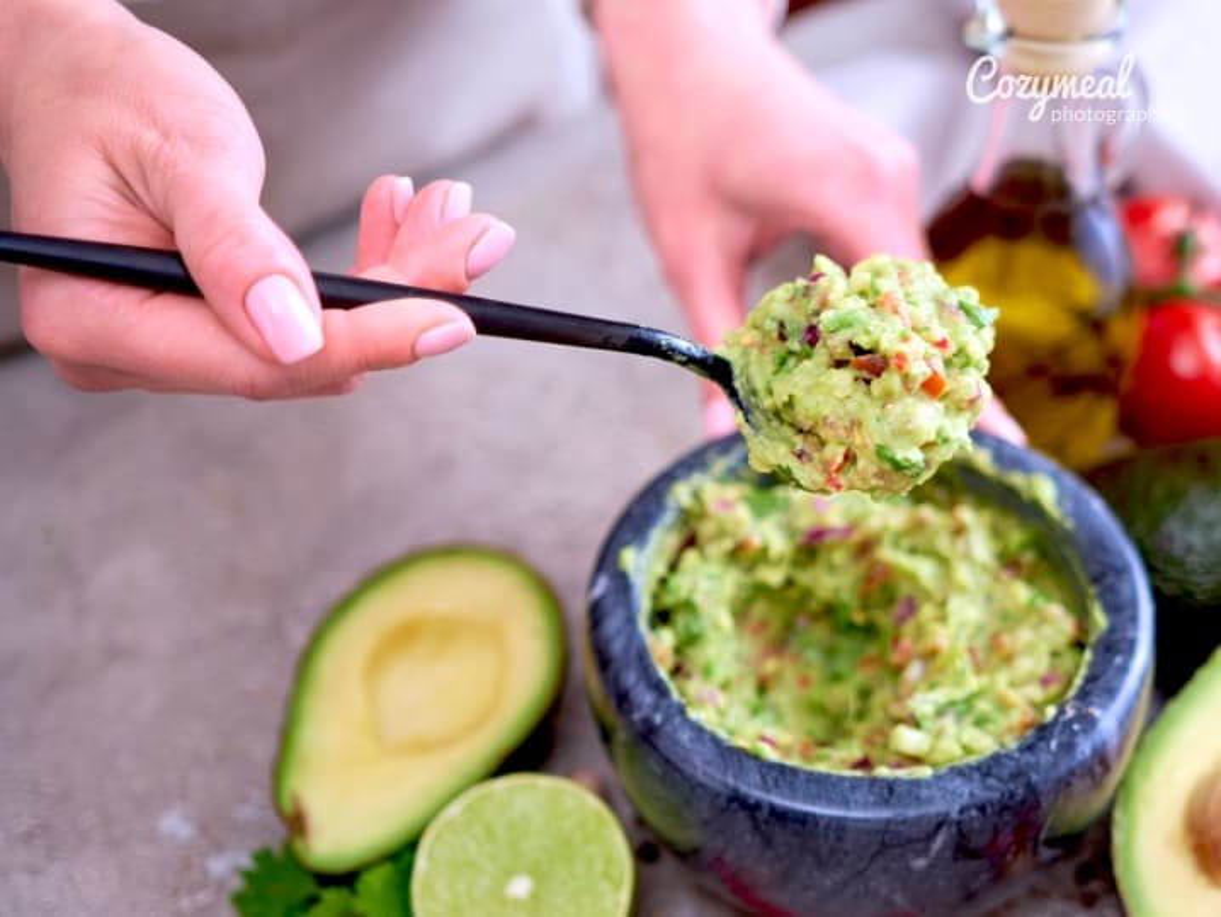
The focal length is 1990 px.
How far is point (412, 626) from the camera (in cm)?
52.4
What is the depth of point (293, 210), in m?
0.644
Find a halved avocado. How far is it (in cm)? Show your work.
Pixel: (412, 700)
Edges: (293, 849), (524, 563)
Size in pixels = sqrt((524 - 293)^2 + (849 - 563)^2) = 368 px
Real size ≈ 9.4 cm
Distance = focal length * real size / size in pixels = 1990 * 9.4 / 368 = 50.8 cm
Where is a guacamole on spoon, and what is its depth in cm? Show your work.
Pixel: (861, 375)
Edges: (738, 415), (993, 334)
Size in pixels = sqrt((993 - 738)^2 + (415 - 334)^2) = 268 px
Real size ≈ 5.7 cm
Distance = focal length * real size / size in pixels = 1990 * 5.7 / 268 = 42.3 cm
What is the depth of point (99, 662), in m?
0.559
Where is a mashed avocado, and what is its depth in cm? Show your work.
Pixel: (863, 625)
Edges: (652, 601), (1084, 649)
Size in pixels = sqrt((1084 - 652)^2 + (649 - 601)^2) = 435 px
Real size ≈ 10.5 cm
Distance = focal length * real size / size in pixels = 1990 * 10.5 / 435 = 48.0 cm
